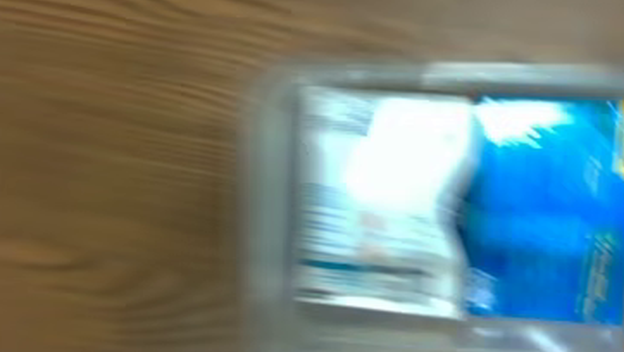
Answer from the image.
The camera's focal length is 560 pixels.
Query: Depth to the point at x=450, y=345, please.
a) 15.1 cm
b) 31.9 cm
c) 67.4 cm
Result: b
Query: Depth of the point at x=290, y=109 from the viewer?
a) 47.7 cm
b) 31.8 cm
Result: b
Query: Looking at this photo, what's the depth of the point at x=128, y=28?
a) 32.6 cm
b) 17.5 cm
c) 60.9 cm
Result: a
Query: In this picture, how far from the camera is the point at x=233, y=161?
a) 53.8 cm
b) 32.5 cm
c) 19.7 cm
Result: b
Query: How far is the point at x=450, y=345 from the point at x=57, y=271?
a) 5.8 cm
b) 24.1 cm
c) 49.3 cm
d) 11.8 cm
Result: b
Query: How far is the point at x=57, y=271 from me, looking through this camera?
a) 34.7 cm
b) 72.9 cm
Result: a
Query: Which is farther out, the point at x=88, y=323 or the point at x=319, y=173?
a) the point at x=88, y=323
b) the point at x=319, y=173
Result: a
